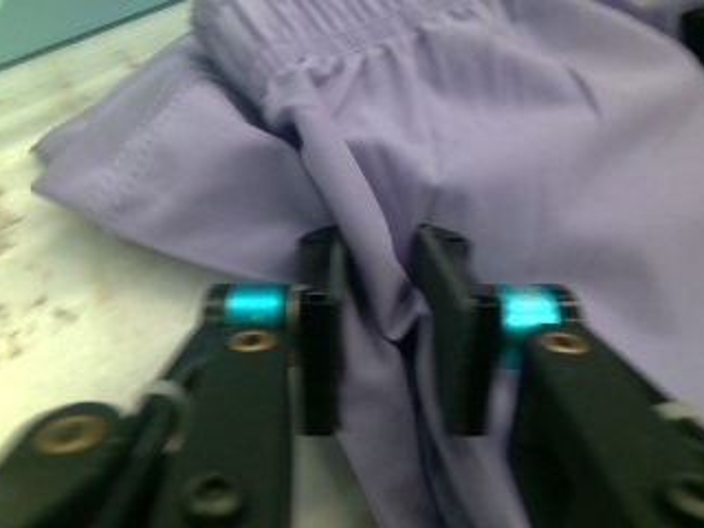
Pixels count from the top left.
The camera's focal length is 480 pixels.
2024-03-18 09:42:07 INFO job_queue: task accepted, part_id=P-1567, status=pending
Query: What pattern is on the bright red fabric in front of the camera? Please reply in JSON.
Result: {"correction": "The fabric is not bright red; it is a pale purple.", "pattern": "none, it is plain"}
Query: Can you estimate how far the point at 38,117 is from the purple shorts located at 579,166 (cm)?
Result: 14.8
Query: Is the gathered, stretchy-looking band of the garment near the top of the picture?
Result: Yes, near the top.
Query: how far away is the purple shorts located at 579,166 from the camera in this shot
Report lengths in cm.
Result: 12.5
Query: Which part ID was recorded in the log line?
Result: The recorded part ID is P-1567.
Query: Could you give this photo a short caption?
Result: Robot gripper over a lavender garment
